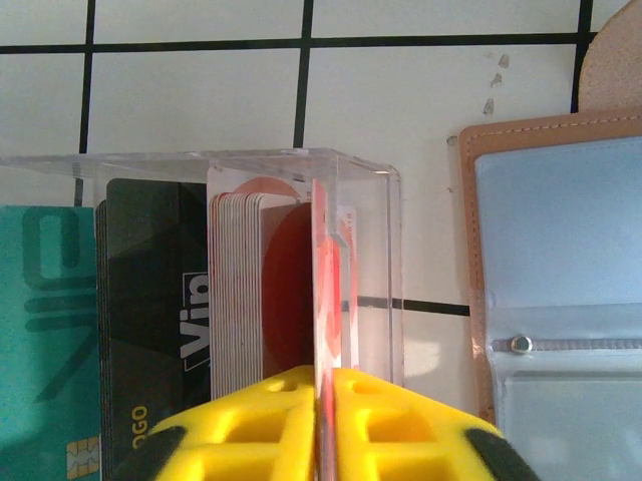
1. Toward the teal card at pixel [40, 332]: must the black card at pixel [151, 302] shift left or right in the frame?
left
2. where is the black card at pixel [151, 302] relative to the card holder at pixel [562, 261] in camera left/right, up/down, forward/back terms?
left: 5.2 inches; down: 0.4 inches; back: 0.9 inches
